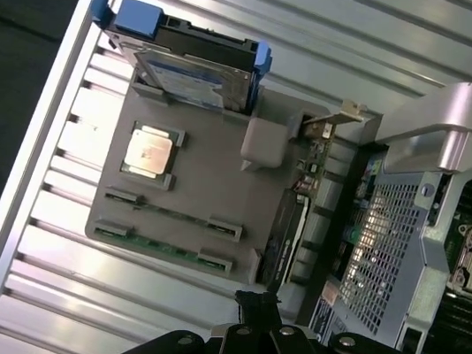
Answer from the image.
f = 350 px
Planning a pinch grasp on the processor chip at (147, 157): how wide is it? 4.3 cm
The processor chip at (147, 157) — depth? 35.7 cm
